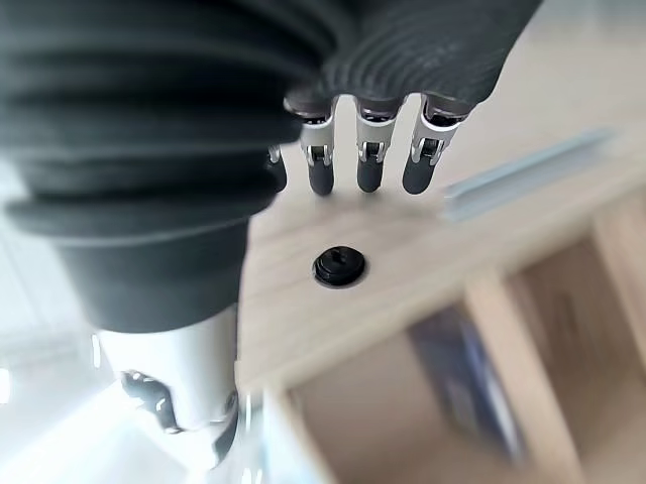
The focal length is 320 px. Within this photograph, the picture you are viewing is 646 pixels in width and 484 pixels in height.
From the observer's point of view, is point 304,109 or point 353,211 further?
point 353,211

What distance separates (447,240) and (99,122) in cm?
17.1

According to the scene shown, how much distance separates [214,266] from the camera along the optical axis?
6.9 centimetres

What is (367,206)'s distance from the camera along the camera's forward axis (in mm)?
193

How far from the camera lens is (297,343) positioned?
14.3cm

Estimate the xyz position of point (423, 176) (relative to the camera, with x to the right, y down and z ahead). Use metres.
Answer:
(0.059, -0.041, 0.161)

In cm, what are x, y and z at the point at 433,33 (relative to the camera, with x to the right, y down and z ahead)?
(2.6, -4.5, 6.4)

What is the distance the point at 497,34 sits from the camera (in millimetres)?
63

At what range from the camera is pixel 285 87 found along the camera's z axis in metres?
0.063

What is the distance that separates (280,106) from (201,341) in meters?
0.060

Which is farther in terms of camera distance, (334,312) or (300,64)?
(334,312)

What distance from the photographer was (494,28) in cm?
6.2

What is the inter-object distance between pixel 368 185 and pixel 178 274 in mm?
138

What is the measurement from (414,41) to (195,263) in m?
0.065

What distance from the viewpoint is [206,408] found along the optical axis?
9.7 cm

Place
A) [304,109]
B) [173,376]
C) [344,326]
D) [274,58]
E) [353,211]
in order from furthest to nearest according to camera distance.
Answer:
[353,211] → [344,326] → [304,109] → [173,376] → [274,58]

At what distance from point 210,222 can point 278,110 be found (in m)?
0.026

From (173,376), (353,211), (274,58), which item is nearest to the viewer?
(274,58)

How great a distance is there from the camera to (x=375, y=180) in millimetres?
178

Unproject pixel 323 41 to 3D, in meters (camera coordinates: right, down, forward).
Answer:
(0.003, -0.042, 0.061)

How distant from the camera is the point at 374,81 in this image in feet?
0.248

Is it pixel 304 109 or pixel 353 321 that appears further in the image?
pixel 353 321
